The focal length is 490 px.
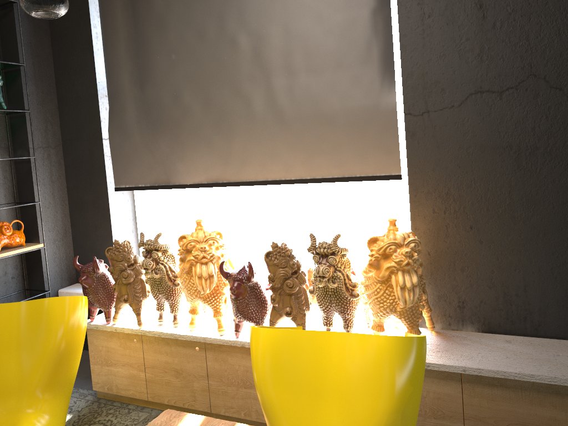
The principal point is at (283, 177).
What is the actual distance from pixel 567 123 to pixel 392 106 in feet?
2.90

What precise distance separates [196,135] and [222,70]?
48 cm

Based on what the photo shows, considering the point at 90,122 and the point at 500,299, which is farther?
the point at 90,122

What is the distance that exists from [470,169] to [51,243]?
3103mm

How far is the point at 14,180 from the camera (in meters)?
3.73

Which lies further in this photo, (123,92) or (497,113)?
(123,92)

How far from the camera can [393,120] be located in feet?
9.20

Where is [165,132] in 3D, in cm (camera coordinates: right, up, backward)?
(-84, 31, -346)

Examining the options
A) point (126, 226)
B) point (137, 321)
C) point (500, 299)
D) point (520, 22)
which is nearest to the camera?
point (520, 22)

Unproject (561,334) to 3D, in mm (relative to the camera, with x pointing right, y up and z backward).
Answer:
(1329, -752, -2353)

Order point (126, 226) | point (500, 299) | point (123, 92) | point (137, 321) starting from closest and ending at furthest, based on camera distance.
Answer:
point (500, 299) → point (137, 321) → point (123, 92) → point (126, 226)

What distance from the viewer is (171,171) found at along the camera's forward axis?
3.50 meters

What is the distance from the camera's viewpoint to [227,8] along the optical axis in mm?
3200

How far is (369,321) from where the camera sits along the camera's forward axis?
2660mm

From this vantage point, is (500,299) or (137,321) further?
(137,321)

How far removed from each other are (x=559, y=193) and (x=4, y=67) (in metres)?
3.70

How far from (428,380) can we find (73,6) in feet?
11.6

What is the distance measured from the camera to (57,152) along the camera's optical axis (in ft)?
12.8

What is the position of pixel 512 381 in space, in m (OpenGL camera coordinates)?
(0.97, -0.87, -2.09)

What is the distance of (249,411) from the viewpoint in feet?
8.78

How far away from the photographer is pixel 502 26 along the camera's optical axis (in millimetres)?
2337

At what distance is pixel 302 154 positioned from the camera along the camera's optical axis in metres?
3.07

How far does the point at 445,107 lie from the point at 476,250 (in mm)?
737
